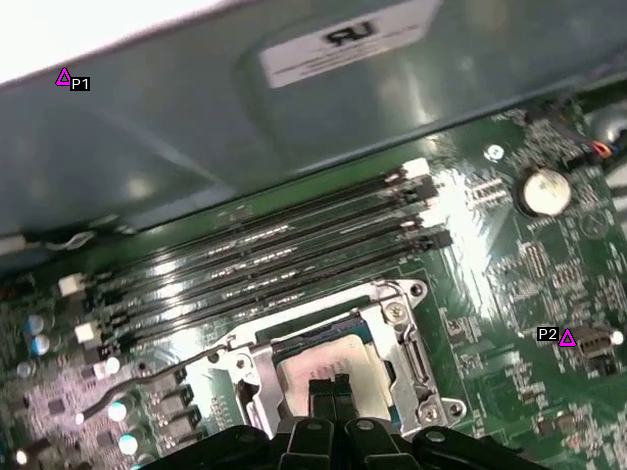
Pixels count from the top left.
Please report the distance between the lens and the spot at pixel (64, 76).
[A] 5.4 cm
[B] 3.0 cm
A
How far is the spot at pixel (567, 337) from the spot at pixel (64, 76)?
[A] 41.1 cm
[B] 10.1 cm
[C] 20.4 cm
C
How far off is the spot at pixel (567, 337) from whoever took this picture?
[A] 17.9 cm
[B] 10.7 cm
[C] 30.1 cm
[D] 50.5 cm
A
